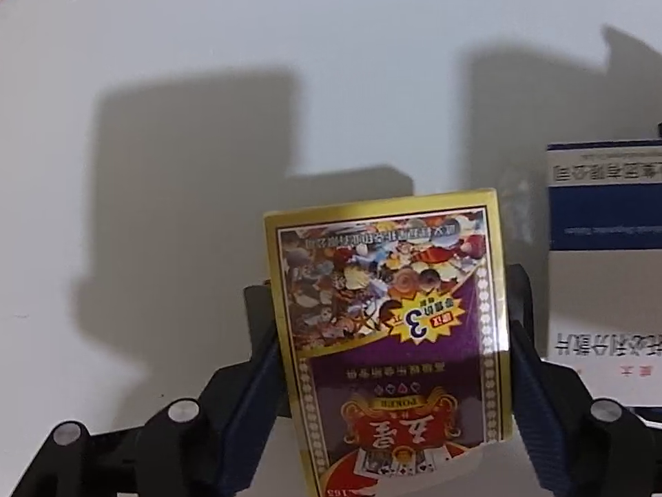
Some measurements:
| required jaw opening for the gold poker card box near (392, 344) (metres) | 0.055 |
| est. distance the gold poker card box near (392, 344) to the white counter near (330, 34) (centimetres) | 12.7 |
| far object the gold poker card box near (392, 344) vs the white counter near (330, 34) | white counter |
